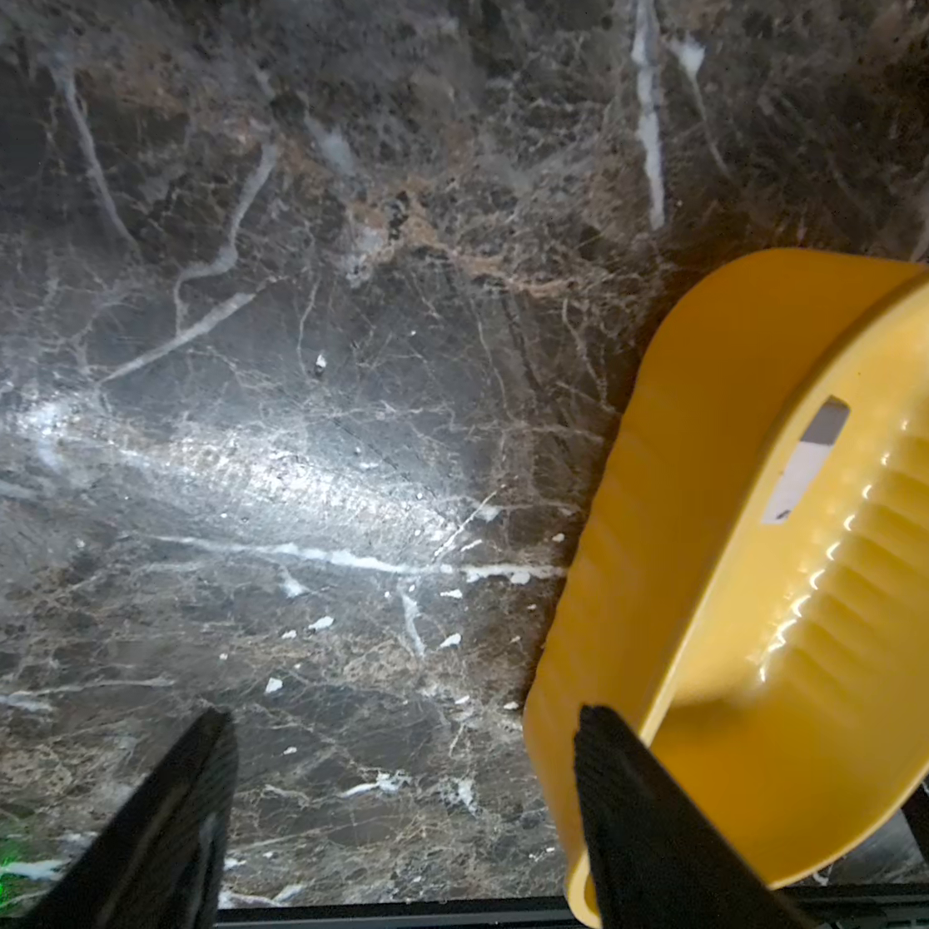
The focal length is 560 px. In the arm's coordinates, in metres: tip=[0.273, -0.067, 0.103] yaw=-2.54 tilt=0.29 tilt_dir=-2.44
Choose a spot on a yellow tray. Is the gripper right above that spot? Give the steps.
Yellow tray: pixel (797, 622)
Where the gripper would land: (317, 466)
Gap right in the picture ≈ 0.219 m
Gap up in the picture ≈ -0.109 m
Picture right, in the arm's axes = (cos(yaw), sin(yaw)) = (cos(-2.54), sin(-2.54)) = (-0.824, -0.566)
Picture up, in the arm's axes = (-sin(yaw), cos(yaw)) = (0.566, -0.824)
Move = gap right × picture right + gap up × picture up = 0.219 × (-0.824, -0.566) + (-0.109) × (0.566, -0.824) = (-0.242, -0.034) m
Target = tip + move = (0.273, -0.067) + (-0.242, -0.034) = (0.031, -0.101) m
Distance to move = √((-0.242)² + (-0.034)²) = 0.244 m
Lined up (within 0.02 m)? 0.244 ≥ 0.02, so no
